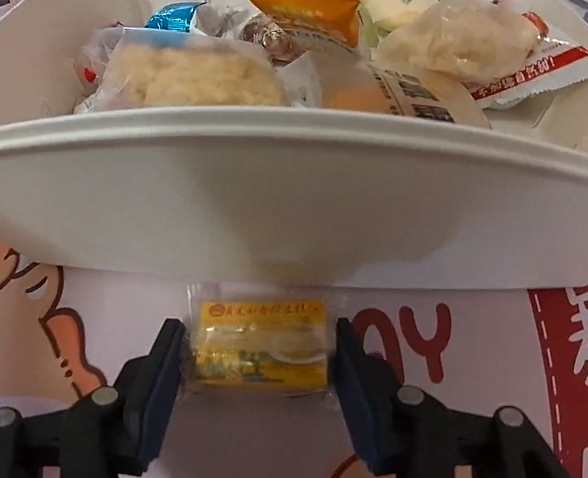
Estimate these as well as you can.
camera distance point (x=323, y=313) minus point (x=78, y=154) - 4.7 centimetres
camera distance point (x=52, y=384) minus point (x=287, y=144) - 4.7 centimetres
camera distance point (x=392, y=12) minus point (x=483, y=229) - 9.9 centimetres
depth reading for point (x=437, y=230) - 9.1 centimetres
